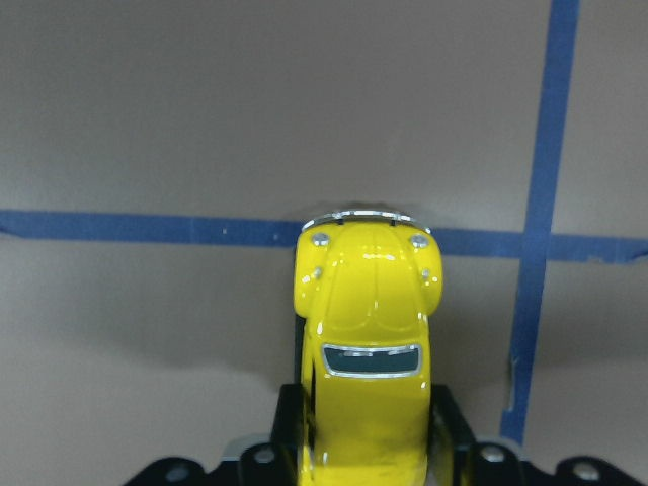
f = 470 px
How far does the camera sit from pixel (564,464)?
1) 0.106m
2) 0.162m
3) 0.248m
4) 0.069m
1
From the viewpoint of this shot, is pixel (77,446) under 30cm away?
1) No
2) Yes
2
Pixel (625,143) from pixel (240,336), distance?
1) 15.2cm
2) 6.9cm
1
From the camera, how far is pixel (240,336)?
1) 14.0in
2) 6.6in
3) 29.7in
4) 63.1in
2
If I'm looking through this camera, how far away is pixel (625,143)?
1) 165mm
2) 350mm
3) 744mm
1
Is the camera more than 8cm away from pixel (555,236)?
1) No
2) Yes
2
